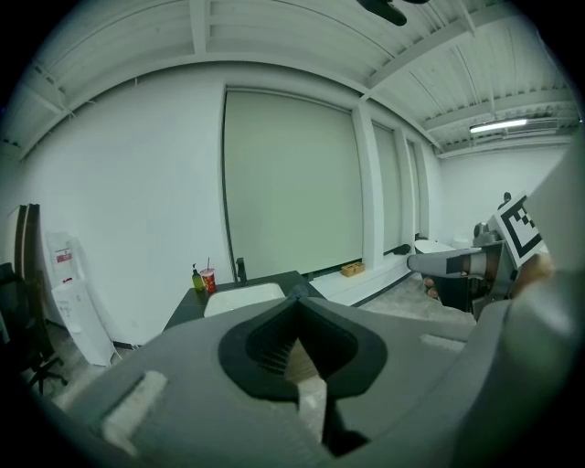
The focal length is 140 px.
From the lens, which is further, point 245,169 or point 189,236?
point 245,169

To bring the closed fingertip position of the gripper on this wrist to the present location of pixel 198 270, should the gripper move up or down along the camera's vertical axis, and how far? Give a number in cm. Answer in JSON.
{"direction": "down", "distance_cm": 23.3}

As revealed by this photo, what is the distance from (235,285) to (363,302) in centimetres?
143.9

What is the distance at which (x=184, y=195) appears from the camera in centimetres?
79.4

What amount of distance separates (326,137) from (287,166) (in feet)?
1.960

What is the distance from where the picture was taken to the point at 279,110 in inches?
43.27

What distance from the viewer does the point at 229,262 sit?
1026mm

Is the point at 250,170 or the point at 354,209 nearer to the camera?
the point at 250,170

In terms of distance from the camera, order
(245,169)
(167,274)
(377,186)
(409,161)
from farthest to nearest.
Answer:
(409,161) → (377,186) → (245,169) → (167,274)

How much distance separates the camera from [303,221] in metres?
1.308

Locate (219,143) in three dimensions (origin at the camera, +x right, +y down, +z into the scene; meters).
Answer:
(-0.581, -0.701, 0.910)

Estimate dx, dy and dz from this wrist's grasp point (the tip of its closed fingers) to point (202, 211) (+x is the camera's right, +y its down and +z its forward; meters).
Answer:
(-0.636, -0.187, 0.742)

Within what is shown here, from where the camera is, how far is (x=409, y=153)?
1.883 meters

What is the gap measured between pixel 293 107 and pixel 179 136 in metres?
1.111

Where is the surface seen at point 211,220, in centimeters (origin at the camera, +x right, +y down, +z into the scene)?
(-56.9, -7.1, 88.1)

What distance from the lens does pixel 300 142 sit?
3.965 ft

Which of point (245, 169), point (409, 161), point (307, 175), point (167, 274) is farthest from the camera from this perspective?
point (409, 161)

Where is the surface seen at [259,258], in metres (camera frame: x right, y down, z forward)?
(-0.306, 0.250, 1.216)

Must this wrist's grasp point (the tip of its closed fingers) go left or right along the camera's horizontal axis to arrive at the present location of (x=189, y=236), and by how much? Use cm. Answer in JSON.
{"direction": "left", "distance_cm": 72.9}

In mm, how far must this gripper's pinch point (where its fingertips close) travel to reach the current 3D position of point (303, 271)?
1318

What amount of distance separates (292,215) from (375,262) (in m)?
1.154

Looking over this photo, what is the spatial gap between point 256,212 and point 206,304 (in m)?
0.795

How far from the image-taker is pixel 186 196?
2.626ft

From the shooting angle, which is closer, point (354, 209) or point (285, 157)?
point (285, 157)

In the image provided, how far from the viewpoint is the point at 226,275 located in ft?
3.095

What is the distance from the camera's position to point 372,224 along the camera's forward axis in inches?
57.19

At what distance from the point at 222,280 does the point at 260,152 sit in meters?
1.109
